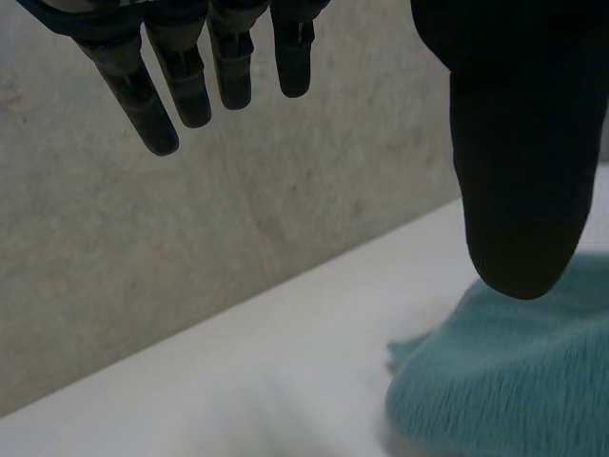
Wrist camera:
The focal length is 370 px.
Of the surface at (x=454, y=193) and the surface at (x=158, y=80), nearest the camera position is the surface at (x=158, y=80).
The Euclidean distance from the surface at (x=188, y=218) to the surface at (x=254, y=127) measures 19 centimetres.
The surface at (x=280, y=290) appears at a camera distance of 65 centimetres.
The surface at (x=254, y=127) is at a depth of 64 centimetres.
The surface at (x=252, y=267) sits 66 centimetres from the camera.
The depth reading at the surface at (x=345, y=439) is 30 centimetres.
